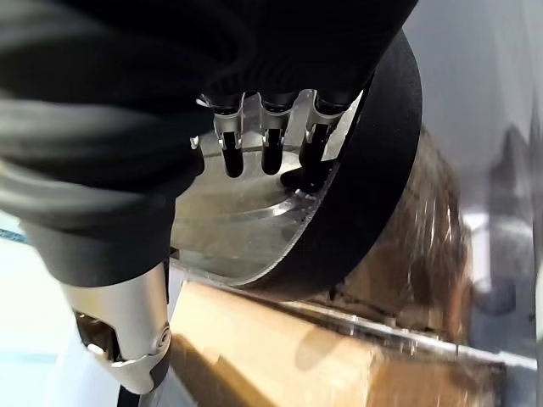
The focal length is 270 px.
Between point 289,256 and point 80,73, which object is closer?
point 80,73

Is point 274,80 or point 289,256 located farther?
point 289,256

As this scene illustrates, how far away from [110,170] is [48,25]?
0.94 inches

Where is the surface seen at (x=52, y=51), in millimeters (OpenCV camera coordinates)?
(-29, -23, 38)

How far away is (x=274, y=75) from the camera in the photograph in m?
0.071

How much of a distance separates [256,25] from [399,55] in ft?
0.275

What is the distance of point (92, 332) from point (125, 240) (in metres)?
0.037

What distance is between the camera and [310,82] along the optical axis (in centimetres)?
7.6

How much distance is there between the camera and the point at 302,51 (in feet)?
0.208

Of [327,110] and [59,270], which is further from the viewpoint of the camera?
[327,110]

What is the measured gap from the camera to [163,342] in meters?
0.092

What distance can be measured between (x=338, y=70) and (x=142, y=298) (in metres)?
0.084

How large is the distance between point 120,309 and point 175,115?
0.184 ft

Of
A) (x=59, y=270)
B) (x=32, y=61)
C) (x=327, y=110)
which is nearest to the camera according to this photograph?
(x=32, y=61)

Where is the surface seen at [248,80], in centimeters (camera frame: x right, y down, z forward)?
(-0.3, -3.7, 7.2)

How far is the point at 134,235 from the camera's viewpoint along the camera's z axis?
2.49 inches

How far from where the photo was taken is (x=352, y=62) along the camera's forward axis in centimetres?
7.0

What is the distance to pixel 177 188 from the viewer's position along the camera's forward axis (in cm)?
6.4

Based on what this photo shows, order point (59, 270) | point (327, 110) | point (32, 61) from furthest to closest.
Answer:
point (327, 110) > point (59, 270) > point (32, 61)

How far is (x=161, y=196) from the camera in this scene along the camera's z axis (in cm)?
6.1

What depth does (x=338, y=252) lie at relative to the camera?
119 mm

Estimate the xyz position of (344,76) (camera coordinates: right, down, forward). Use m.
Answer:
(0.024, -0.039, 0.076)
